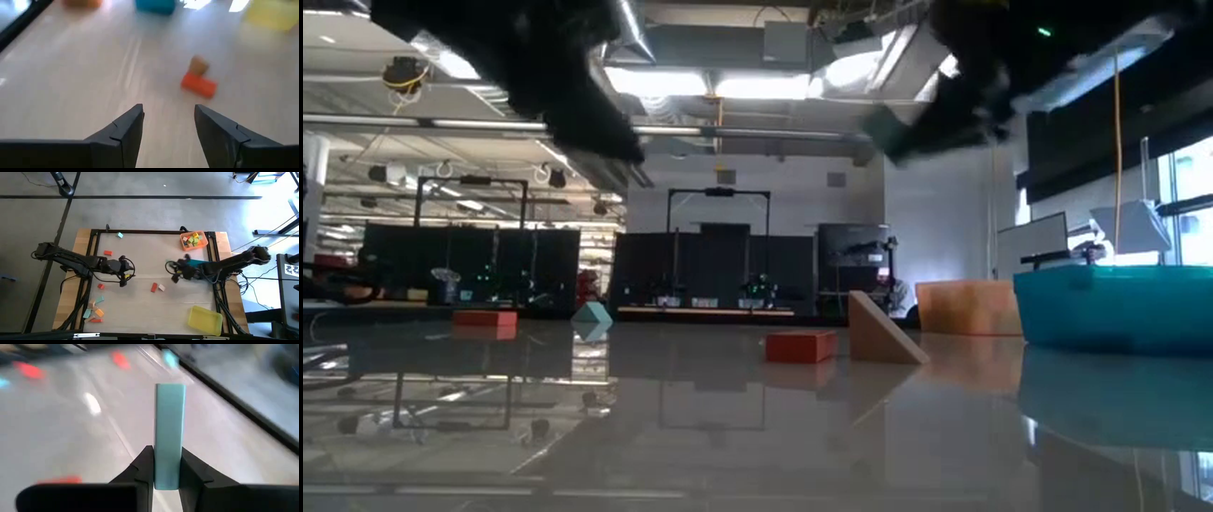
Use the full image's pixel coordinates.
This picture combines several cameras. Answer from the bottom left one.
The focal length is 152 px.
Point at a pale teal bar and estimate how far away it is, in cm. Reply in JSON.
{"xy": [169, 433], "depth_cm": 8.1}
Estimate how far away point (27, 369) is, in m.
0.450
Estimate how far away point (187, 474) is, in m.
0.079
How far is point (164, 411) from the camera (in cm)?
7.9
